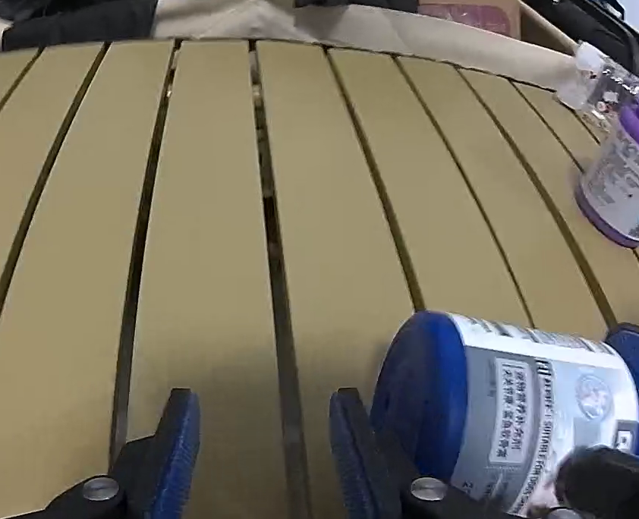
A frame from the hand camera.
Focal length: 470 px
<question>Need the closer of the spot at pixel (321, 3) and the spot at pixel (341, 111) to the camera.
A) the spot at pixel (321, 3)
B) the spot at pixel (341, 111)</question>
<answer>B</answer>
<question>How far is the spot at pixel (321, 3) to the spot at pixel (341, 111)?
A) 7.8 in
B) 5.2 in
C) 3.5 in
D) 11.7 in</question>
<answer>B</answer>
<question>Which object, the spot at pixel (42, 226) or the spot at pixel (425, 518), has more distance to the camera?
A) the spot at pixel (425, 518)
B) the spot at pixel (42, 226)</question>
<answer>B</answer>
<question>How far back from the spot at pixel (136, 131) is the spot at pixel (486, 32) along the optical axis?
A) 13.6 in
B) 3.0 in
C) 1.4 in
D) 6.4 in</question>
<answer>D</answer>
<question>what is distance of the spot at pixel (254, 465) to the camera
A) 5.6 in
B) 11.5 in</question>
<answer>A</answer>
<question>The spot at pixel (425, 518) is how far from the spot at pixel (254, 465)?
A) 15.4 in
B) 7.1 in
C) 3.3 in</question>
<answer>C</answer>
